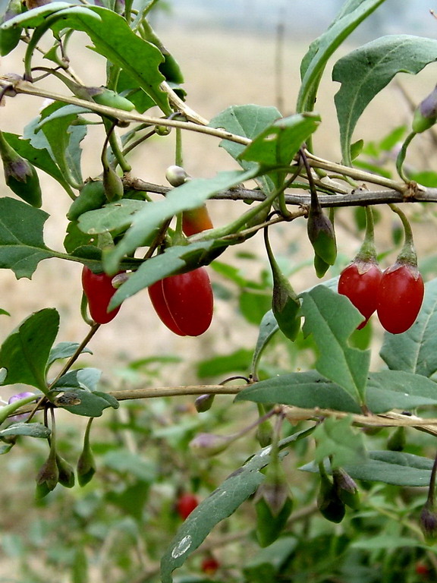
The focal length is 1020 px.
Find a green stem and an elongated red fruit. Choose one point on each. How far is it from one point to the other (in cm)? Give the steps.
Green stem: at (408, 241), depth ≈ 23.6 cm
Elongated red fruit: at (400, 297), depth ≈ 22.5 cm
Gap across the image ≈ 1.4 cm
Depth gap = 23.6 - 22.5 = 1.1 cm
Distance = √(gap across the image² + depth gap²) = √(1.4² + 1.1²) = 1.8 cm
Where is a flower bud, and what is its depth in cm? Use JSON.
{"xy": [322, 239], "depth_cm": 21.3}
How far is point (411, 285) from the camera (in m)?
0.226
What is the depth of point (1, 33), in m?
0.203
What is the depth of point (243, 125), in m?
0.229
